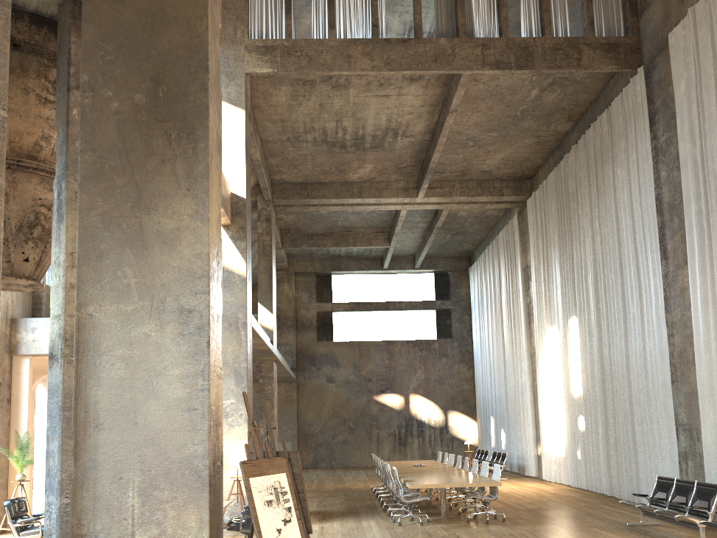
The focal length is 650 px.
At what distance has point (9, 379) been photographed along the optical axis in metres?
12.2

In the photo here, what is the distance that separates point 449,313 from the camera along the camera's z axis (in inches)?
1160

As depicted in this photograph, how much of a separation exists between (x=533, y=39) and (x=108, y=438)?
11.9 metres

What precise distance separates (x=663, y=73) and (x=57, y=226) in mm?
11273

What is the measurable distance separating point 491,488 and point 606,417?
4.32 meters

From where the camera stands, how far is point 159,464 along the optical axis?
4987 millimetres

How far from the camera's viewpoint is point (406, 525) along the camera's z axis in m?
11.1

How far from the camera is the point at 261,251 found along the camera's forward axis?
65.7 ft

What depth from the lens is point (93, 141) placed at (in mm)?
5609

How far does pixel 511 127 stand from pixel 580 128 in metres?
1.69

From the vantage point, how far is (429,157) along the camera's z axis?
59.4ft

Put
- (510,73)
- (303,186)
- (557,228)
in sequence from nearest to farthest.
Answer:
(510,73) < (557,228) < (303,186)

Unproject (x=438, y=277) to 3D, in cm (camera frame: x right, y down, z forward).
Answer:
(364, 41, 2985)

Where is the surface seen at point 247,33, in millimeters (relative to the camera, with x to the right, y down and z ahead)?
(-2217, -4638, 13575)

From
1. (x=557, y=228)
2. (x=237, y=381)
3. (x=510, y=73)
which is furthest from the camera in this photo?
(x=557, y=228)

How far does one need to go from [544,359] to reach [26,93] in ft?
49.9

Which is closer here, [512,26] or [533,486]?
[533,486]

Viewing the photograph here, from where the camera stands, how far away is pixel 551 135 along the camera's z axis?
705 inches

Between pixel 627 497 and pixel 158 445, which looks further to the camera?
pixel 627 497

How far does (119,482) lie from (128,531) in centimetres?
39

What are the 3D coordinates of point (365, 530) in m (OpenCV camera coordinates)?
(0.12, 4.48, 10.65)

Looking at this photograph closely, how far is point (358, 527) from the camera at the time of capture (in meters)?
11.1

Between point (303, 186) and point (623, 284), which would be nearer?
point (623, 284)
